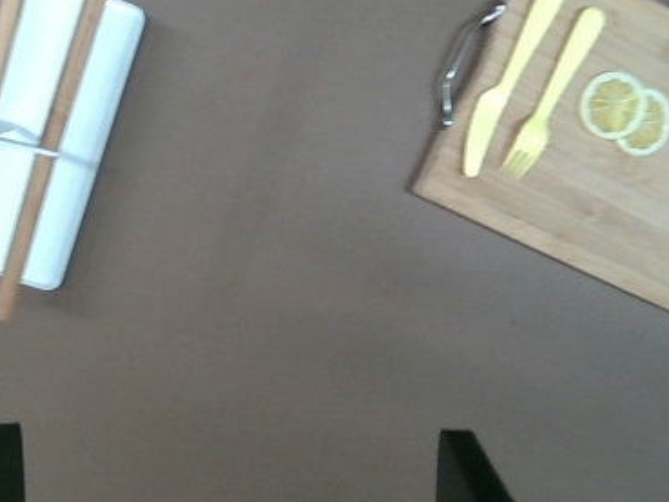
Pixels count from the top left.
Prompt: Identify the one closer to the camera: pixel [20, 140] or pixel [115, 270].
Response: Pixel [20, 140] is nearer the lens.

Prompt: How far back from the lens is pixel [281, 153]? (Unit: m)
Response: 0.588 meters.

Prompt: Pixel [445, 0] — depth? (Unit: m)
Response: Maybe 0.593 meters.

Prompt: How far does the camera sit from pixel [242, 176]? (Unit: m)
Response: 0.585 meters, roughly.

